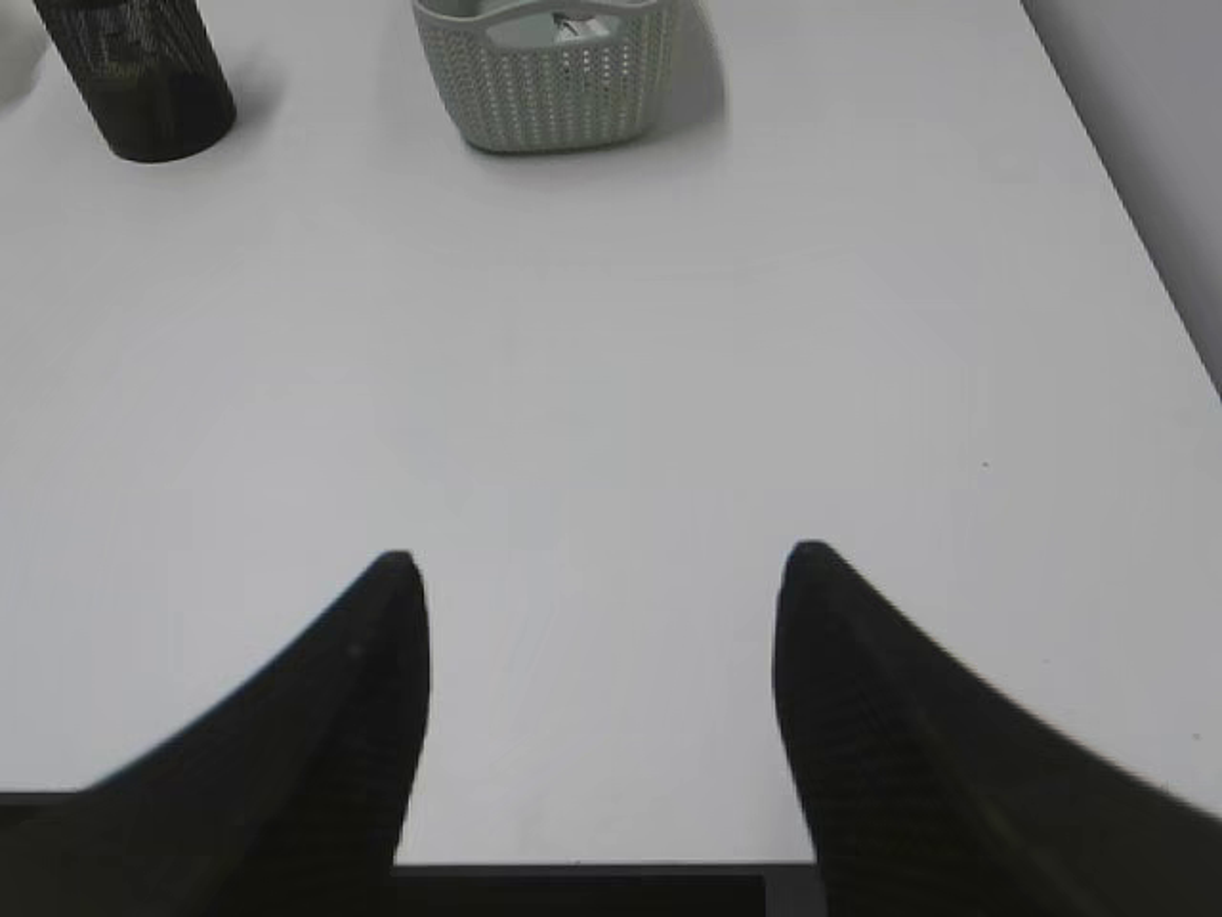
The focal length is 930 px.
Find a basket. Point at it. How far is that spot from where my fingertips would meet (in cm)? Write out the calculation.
Where the fingertips would meet: pixel (606, 620), depth ≈ 12.1 cm
Basket: pixel (537, 75), depth ≈ 49.1 cm
Forward = object depth - fingertip depth = 49.1 - 12.1 = 37.0 cm
Right of the fingertips ≈ -3.9 cm
Down from the fingertips ≈ -20.7 cm
Straight-line distance = sqrt(forward^2 + right^2 + down^2) = sqrt(37.0^2 + (-3.9)^2 + (-20.7)^2) = 42.6 cm
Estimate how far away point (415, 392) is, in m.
0.433
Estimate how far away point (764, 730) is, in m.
0.333
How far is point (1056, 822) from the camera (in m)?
0.065
